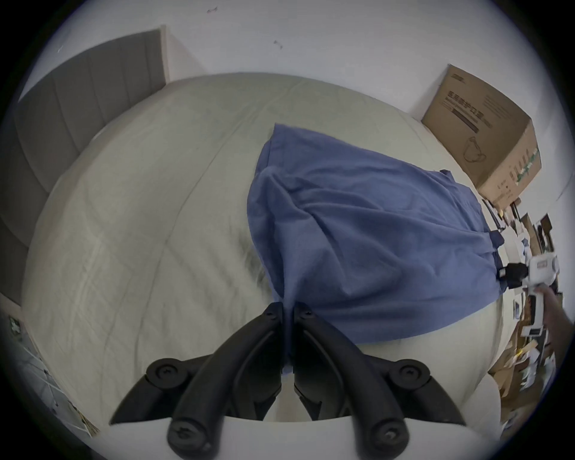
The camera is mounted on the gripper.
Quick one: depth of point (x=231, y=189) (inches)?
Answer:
Its depth is about 7.1 in.
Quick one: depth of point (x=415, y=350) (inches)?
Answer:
Its depth is about 4.9 in.
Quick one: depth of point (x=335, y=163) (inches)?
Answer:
Its depth is about 8.9 in.
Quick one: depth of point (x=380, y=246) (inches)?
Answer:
Its depth is about 6.4 in.
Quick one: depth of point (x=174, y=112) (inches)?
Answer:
Its depth is about 11.2 in.
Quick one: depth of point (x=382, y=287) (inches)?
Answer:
Its depth is about 5.7 in.
